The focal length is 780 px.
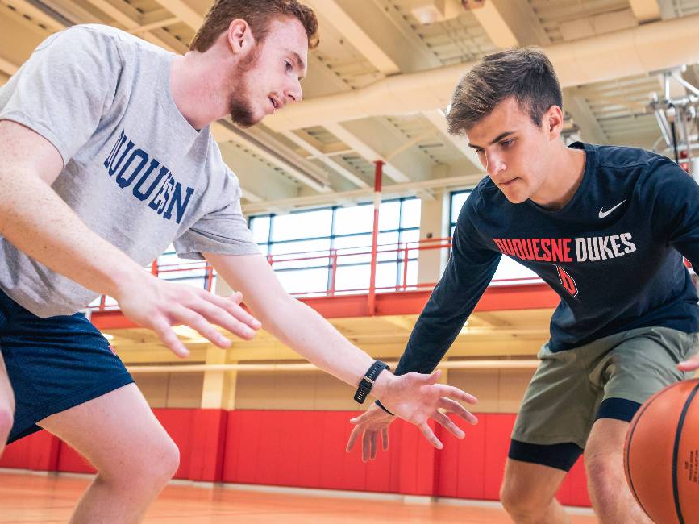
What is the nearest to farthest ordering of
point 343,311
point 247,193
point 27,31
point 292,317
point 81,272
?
1. point 81,272
2. point 292,317
3. point 27,31
4. point 343,311
5. point 247,193

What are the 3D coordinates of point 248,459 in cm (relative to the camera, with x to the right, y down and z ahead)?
(-219, 431, 1705)

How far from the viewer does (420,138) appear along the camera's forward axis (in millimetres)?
14810

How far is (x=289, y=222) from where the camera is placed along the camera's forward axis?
20541 millimetres

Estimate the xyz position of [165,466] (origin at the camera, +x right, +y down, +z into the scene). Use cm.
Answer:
(-59, 65, 249)

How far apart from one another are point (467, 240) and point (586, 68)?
25.4 feet

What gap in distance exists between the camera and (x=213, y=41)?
2577 mm

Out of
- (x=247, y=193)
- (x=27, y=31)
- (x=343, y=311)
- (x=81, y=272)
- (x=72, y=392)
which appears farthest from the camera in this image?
(x=247, y=193)

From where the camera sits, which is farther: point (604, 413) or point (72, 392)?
point (604, 413)

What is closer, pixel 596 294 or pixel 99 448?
pixel 99 448

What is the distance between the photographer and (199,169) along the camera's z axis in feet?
8.67

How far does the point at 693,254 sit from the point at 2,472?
65.2 feet

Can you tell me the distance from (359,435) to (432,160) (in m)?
15.3

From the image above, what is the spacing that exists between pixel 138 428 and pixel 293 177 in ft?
57.7

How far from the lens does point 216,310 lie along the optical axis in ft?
5.42

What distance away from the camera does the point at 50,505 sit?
27.1 ft

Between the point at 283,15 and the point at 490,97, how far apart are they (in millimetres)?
887

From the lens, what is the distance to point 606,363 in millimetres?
3252

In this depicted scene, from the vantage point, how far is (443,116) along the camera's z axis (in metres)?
13.8

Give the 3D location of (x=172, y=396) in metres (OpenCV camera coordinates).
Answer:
(-4.35, 3.29, 19.22)

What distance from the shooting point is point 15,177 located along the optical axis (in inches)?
69.4

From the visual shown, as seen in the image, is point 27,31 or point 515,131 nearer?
point 515,131

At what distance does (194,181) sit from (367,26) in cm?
881
